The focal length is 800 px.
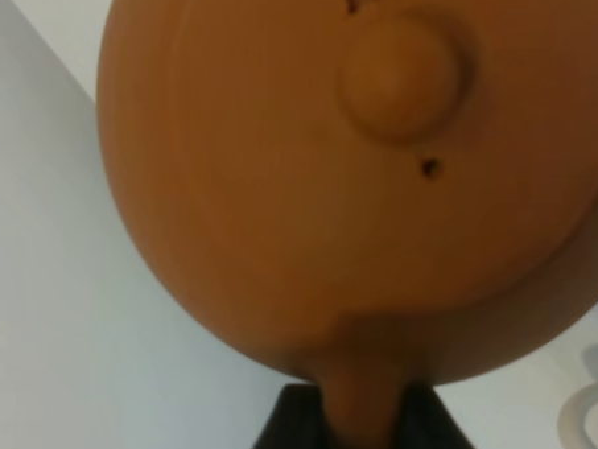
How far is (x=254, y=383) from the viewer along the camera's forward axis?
486 mm

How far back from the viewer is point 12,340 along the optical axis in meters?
0.43

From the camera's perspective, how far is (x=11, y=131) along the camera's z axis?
443mm

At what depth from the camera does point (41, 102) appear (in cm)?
45.0

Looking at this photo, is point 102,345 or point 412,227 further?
point 102,345

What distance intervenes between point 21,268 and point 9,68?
0.11 metres

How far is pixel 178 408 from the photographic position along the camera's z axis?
1.520 feet

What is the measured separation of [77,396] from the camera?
443mm

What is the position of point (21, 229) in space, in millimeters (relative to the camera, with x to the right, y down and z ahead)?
(-149, 2, 442)

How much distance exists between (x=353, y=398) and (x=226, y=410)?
38.7 cm

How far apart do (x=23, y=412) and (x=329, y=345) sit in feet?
1.22

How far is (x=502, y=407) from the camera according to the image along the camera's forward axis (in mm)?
324

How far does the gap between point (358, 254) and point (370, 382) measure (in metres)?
0.02

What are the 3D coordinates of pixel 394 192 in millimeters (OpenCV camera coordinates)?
(12, -4, 98)

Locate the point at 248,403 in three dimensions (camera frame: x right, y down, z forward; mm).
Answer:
(-30, 106, 482)

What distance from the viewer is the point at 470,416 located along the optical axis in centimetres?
35.1

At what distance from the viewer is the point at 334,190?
0.323 feet

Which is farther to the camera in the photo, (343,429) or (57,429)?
(57,429)

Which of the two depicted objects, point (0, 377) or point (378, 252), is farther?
point (0, 377)

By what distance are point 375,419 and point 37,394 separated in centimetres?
37.3
